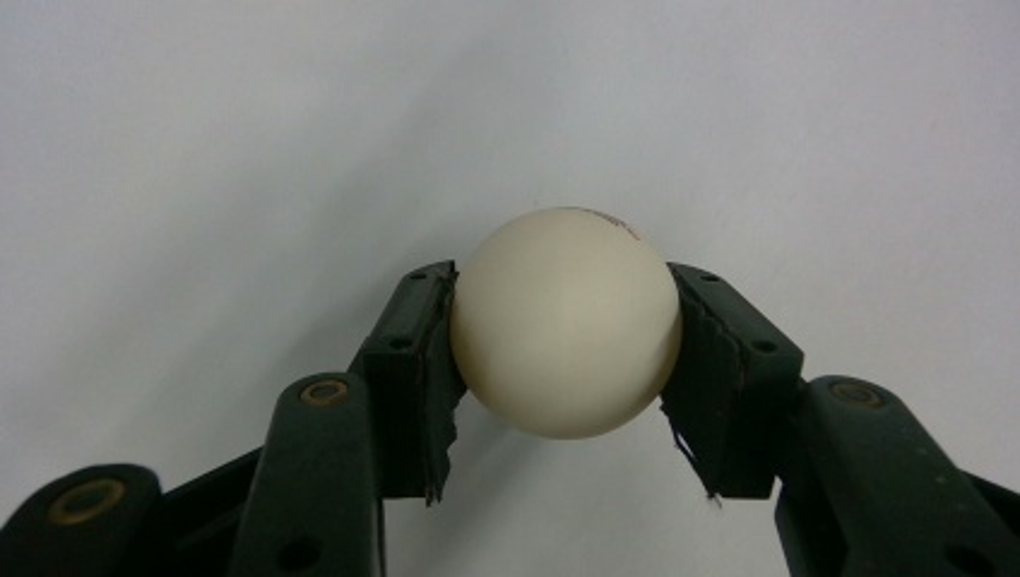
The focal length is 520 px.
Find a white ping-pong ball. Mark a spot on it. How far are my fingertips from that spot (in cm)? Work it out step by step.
Where the fingertips would meet: at (554, 323), depth ≈ 11.4 cm
White ping-pong ball: at (564, 318), depth ≈ 6.9 cm
Forward = object depth − fingertip depth = 6.9 − 11.4 = -4.5 cm
Right of the fingertips ≈ -0.2 cm
Down from the fingertips ≈ -0.4 cm
Distance = √(forward² + right² + down²) = √((-4.5)² + (-0.2)² + (-0.4)²) = 4.5 cm
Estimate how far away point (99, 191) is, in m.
0.144
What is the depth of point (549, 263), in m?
0.072
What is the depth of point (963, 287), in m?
0.147
